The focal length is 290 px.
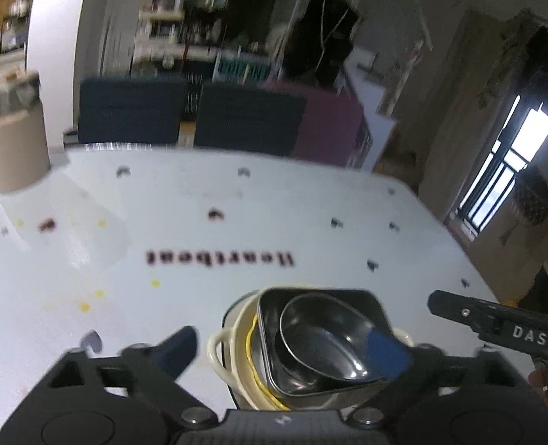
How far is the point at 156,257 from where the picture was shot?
1.281 feet

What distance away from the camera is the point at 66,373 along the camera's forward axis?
0.219ft

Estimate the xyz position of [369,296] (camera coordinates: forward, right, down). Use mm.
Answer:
(290, 102, 77)

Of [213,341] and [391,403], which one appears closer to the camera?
[391,403]

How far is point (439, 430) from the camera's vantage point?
4.2 cm

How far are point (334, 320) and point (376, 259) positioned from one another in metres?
0.29

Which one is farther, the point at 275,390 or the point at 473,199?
the point at 473,199

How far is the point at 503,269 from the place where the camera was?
177.1 cm

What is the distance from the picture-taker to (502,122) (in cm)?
197.5

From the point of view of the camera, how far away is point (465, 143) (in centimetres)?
237.0

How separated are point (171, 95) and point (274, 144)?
0.44 m

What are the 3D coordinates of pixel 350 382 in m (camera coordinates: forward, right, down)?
(0.210, 0.064, 0.132)

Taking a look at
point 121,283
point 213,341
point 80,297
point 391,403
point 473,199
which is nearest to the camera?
point 391,403

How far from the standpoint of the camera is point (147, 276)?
1.181 ft

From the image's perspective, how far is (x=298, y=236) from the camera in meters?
0.51

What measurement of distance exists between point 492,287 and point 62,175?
269.0 centimetres

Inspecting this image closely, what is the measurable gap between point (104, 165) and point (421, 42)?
2580mm

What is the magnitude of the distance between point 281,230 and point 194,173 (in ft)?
0.75

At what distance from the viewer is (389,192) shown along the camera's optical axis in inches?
30.96

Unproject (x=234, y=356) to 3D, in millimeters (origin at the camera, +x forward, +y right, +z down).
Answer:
(239, -36, 119)

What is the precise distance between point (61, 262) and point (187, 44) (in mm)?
2023

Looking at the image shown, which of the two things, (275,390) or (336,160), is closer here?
(275,390)

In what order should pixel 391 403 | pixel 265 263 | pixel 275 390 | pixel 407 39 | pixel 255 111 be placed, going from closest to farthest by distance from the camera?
pixel 391 403 < pixel 275 390 < pixel 265 263 < pixel 255 111 < pixel 407 39
